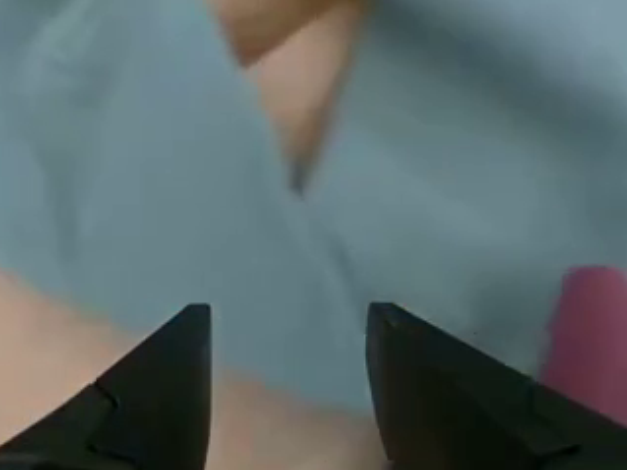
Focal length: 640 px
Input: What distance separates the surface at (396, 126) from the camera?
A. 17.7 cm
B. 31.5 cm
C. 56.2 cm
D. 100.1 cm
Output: A. 17.7 cm
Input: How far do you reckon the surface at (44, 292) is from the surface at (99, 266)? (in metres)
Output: 0.018 m
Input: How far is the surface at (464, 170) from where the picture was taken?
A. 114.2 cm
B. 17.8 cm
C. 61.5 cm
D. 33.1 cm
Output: B. 17.8 cm
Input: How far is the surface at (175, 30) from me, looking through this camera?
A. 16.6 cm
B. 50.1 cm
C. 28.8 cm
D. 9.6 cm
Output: A. 16.6 cm
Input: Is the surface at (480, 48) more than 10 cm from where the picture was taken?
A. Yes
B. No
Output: A. Yes
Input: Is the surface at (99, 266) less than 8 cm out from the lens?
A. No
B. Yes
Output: A. No
